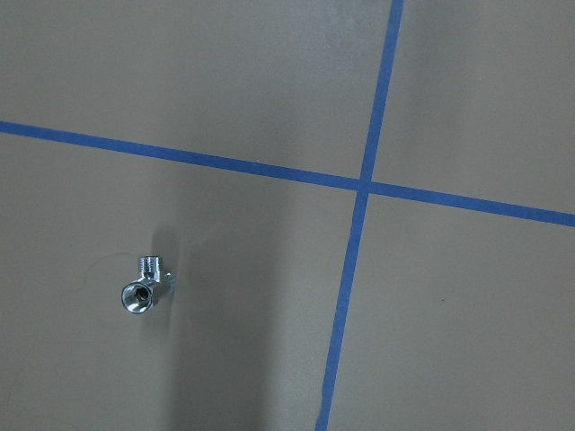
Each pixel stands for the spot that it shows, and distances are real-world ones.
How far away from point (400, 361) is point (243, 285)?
0.149 m

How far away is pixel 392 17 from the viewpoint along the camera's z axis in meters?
0.346

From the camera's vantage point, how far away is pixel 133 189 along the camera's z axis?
0.366 meters

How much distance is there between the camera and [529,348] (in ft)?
1.135

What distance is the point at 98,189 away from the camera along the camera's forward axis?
1.210 ft

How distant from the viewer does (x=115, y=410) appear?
37.3 cm

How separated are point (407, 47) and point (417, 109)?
5.2 centimetres

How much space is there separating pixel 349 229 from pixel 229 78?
166 mm

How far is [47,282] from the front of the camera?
375 millimetres

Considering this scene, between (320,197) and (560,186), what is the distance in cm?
19.7

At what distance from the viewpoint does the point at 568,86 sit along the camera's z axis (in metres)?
0.337

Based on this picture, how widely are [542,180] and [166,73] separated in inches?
13.00

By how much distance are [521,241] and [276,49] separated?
262mm

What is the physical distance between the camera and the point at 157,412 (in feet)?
1.216

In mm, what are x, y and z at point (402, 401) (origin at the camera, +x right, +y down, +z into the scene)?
(98, 161, 355)

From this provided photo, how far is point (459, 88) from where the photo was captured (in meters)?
0.344

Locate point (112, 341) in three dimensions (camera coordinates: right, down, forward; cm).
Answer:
(-15.7, 11.5, 37.2)

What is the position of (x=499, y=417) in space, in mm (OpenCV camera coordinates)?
(179, 172, 349)
